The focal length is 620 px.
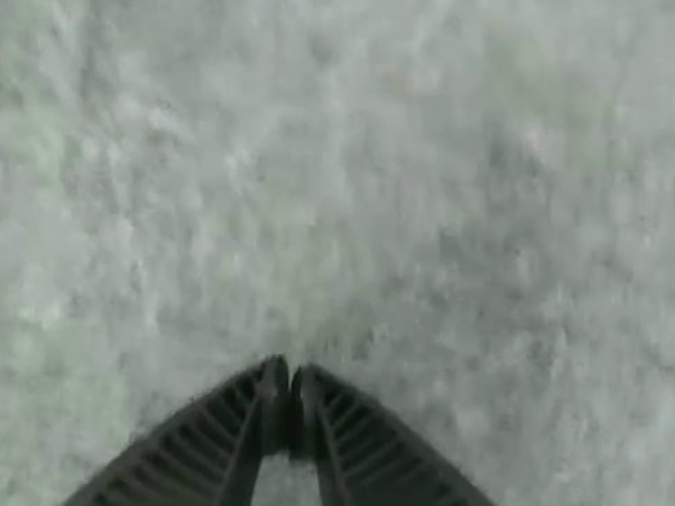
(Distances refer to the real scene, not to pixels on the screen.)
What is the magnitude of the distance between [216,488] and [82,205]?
0.079 m

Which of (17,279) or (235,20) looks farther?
(235,20)

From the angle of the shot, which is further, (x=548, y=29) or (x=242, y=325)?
(x=548, y=29)

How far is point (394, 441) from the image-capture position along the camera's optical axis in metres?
0.103

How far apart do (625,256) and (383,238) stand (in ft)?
0.229

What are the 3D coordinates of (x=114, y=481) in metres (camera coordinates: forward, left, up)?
(0.087, 0.031, -0.032)

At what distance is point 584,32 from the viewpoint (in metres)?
0.178

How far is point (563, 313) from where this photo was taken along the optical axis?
0.164 m

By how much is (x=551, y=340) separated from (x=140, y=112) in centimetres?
11.7

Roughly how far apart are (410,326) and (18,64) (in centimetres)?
10.9

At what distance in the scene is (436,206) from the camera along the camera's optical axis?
161mm

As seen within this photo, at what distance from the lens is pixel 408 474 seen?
95 millimetres

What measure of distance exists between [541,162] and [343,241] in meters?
0.061

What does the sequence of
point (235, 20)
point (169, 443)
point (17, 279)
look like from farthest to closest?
point (235, 20), point (17, 279), point (169, 443)

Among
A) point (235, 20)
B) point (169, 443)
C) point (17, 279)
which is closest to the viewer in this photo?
point (169, 443)

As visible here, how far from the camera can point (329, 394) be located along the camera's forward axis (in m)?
0.119

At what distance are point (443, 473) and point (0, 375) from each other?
0.095m

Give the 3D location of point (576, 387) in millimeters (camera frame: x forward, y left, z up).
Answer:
(161, -62, -35)

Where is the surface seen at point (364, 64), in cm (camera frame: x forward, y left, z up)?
(16.1, -0.7, 4.9)

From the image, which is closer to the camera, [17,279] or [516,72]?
[17,279]

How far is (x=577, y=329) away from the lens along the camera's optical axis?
164 mm

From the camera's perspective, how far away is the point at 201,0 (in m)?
0.155

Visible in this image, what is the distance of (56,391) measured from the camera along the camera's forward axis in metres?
0.134
